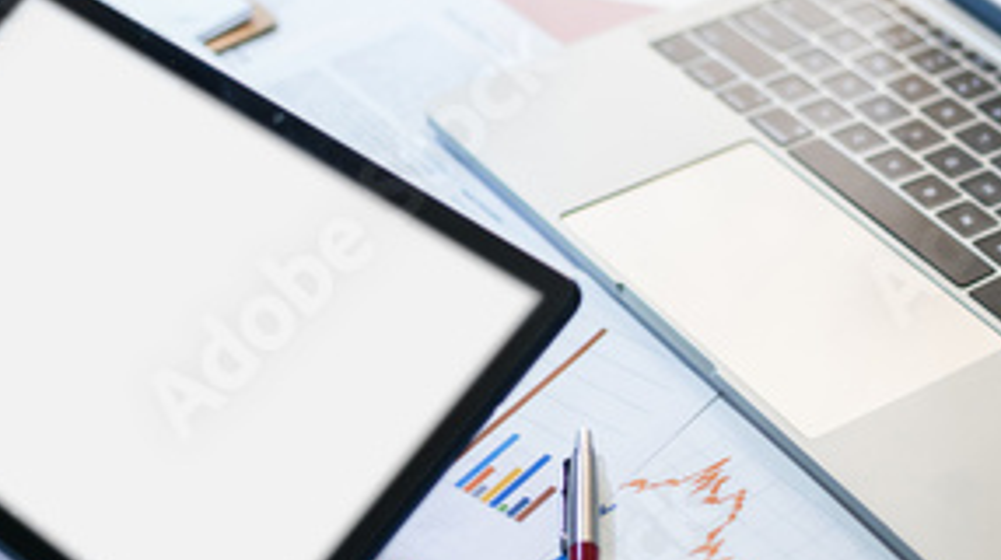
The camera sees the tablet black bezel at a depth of 25 inches.
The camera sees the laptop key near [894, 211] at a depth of 31 inches.
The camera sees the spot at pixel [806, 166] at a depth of 32 inches.
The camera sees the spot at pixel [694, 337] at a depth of 29 inches.
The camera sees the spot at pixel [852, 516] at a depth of 28 inches.
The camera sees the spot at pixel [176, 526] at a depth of 24 inches.
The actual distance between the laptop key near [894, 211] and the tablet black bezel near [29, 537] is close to 15 inches.
